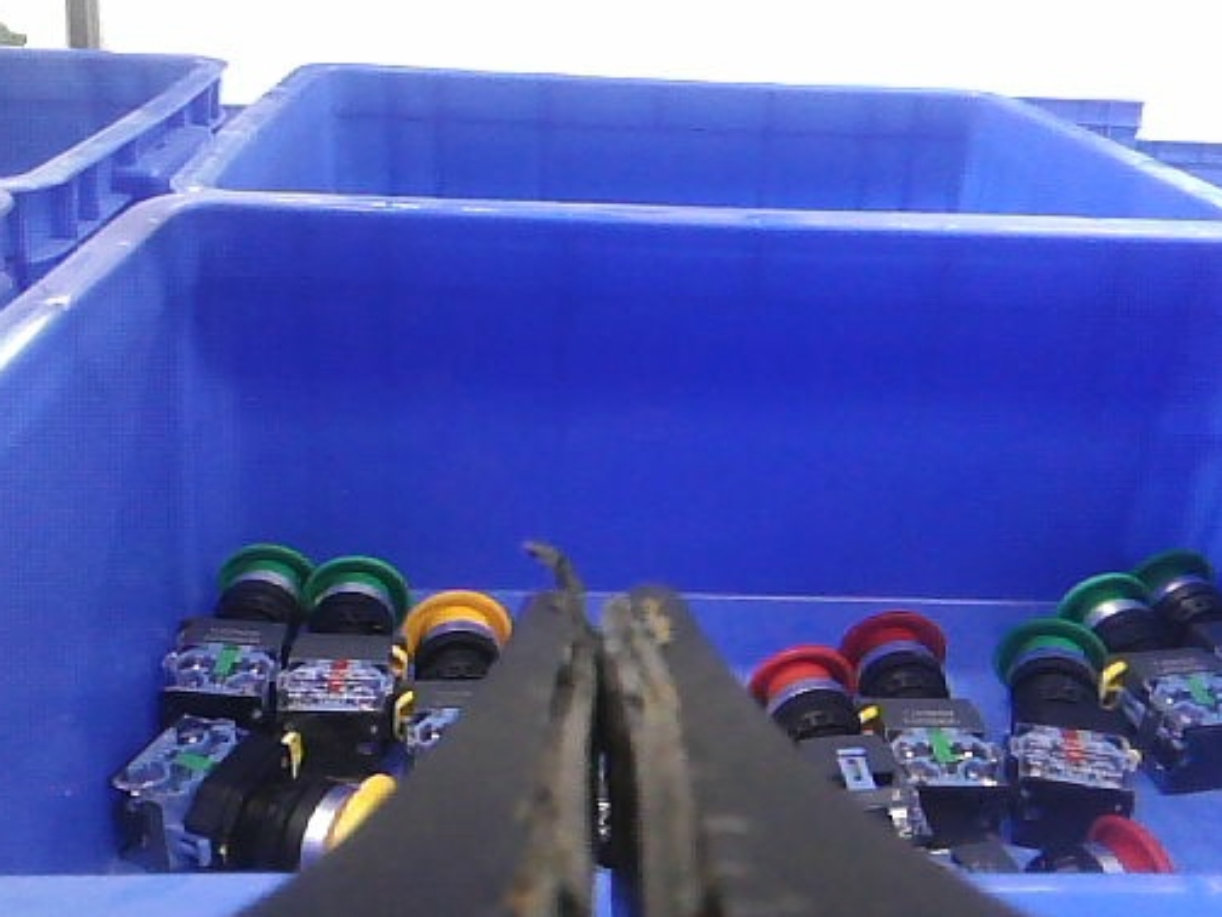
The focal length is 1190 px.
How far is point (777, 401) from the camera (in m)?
0.446
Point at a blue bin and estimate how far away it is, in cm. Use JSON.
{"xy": [811, 420], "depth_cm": 45.0}
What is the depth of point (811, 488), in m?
0.463
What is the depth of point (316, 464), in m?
0.447
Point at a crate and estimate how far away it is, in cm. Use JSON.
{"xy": [406, 134], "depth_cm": 73.2}
